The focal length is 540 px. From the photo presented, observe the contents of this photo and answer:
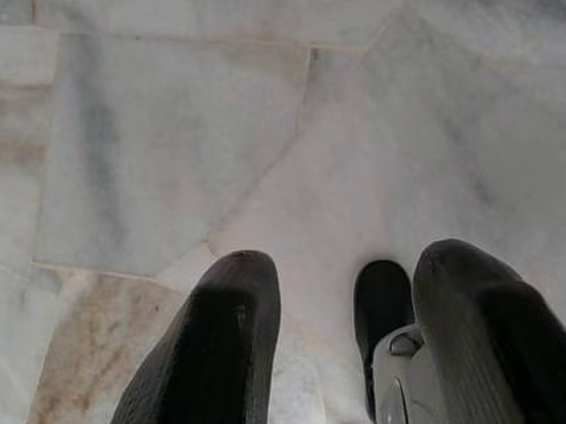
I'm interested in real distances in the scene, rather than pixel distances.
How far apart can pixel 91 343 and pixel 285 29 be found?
1.583 ft

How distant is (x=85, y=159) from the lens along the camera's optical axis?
736 mm

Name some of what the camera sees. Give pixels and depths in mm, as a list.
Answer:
- pale marble floor (147,112): 721 mm

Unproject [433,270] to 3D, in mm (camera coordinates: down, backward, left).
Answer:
(10, -90, -26)

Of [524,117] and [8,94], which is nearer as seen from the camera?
[524,117]

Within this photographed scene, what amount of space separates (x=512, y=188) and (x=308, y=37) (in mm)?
317

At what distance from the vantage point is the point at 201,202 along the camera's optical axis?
70.0 cm

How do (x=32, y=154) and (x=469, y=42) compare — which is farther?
(x=32, y=154)

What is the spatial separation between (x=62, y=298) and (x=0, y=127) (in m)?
0.257

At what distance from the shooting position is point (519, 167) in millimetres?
637

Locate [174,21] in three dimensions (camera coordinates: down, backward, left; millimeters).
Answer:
(-250, -719, 141)

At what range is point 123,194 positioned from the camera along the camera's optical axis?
72.1 centimetres

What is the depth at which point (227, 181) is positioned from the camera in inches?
27.37

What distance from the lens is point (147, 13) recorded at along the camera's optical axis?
72.8cm

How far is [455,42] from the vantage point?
0.657m

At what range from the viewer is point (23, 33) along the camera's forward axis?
76.5 centimetres

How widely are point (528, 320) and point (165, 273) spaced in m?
0.667
